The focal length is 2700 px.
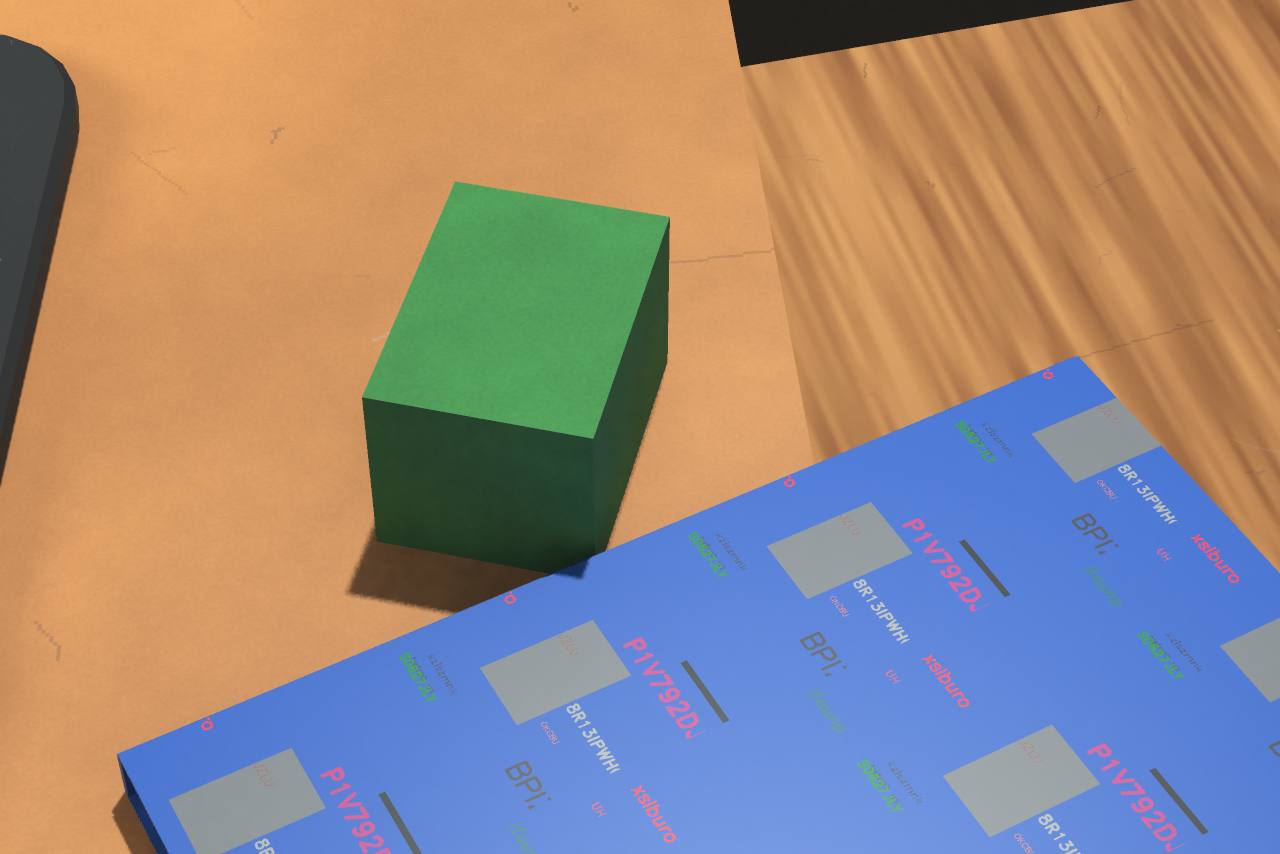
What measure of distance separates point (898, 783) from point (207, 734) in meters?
0.116

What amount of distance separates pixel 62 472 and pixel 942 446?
16.6cm

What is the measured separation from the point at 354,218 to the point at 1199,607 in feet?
0.637

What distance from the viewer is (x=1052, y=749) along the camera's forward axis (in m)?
0.453

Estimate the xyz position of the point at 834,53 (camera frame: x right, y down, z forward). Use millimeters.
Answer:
(43, -83, 597)

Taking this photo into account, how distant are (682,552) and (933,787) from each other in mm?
65

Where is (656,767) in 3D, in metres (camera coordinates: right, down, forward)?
(0.003, 0.057, 0.450)

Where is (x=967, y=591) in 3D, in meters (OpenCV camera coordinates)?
(0.058, 0.029, 0.476)

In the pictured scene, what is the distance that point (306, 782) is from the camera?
448 millimetres

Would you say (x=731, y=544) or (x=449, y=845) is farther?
(x=731, y=544)

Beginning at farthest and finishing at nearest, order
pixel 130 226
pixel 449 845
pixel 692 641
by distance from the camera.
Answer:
pixel 130 226 > pixel 692 641 > pixel 449 845

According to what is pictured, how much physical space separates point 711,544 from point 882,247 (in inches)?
3.89

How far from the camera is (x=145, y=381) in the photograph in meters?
0.527

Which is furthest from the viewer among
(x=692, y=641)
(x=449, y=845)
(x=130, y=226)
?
(x=130, y=226)

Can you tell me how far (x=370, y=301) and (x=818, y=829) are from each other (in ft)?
0.523

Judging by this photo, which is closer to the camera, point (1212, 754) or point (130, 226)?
point (1212, 754)

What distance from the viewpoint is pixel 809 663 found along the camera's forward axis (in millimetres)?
465

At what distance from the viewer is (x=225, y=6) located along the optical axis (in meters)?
0.608

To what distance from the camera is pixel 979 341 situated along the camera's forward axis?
53.6cm

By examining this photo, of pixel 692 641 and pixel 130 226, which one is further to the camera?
pixel 130 226

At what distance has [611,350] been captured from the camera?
479mm

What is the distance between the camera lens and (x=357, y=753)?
45.2 cm

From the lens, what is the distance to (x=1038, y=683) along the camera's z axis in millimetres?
462
